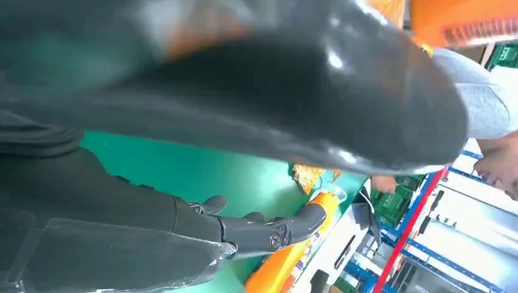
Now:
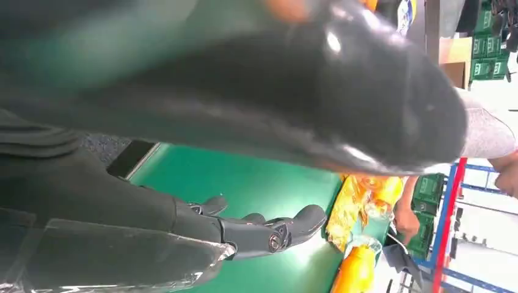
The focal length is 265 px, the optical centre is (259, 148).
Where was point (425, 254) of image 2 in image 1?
[395, 224]
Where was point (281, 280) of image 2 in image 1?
[237, 201]
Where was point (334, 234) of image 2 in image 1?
[301, 174]
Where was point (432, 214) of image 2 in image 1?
[412, 189]
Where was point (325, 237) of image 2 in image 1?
[292, 175]
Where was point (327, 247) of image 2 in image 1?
[292, 185]
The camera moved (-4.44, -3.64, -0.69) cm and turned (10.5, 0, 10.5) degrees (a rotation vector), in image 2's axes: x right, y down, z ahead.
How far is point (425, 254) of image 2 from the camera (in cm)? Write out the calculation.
Match in image 1: (395, 224)
Lens distortion: small
Corrected for the turn = (395, 224) rotated by (-10.5, 0, -10.5) degrees = (421, 251)
Disparity in x = 421 − 425 = -4 px, too small to triangulate
Depth by eye ≈ 228.7 cm
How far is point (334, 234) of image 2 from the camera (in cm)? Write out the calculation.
Match in image 1: (301, 174)
Lens distortion: small
Corrected for the turn = (301, 174) rotated by (-10.5, 0, -10.5) degrees = (311, 216)
Disparity in x = 311 − 334 = -23 px
Pixels from centre = 311 − 259 = 52 px
Depth = (focal length × move right − pixels from centre × move ahead) / disparity = (265 × (-4.44) − 52 × (-0.69)) / (-23) = (-1176.6 − (-35.88)) / (-23) = -1140.72 / (-23) = 49.6 cm
